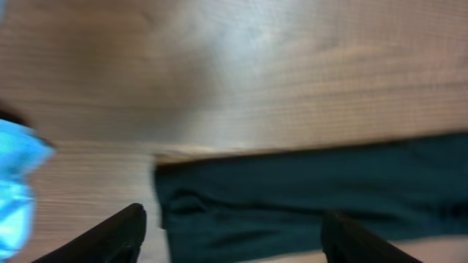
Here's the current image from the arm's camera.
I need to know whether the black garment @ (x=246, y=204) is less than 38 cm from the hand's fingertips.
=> Yes
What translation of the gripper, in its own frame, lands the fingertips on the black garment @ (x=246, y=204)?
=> Right by 1.5 cm, down by 14.4 cm, forward by 16.1 cm
